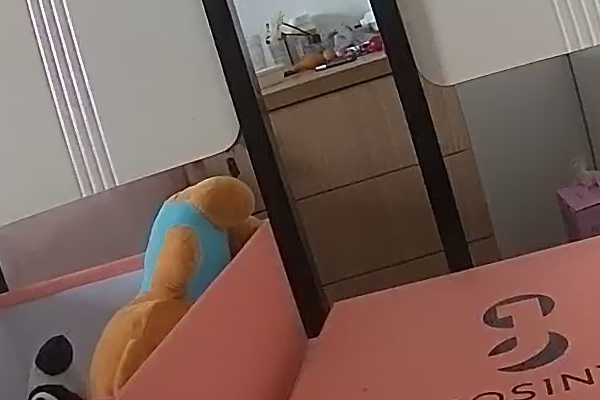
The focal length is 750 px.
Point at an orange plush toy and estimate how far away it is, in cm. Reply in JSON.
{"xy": [204, 222], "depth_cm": 53.6}
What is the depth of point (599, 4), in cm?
57.4
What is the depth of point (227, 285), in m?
0.477
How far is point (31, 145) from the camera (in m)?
0.664
